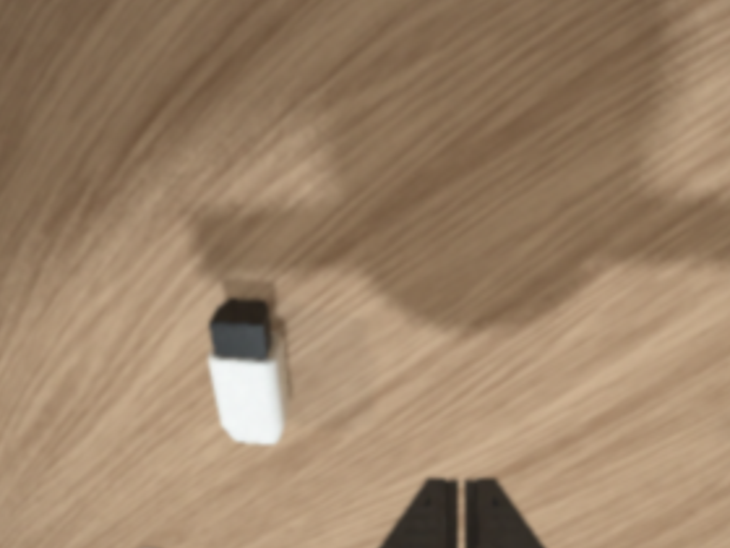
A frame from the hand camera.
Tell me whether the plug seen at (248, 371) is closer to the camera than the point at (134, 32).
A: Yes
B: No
B
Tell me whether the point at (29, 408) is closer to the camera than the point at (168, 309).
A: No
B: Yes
A
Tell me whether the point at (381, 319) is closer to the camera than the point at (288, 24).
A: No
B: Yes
A
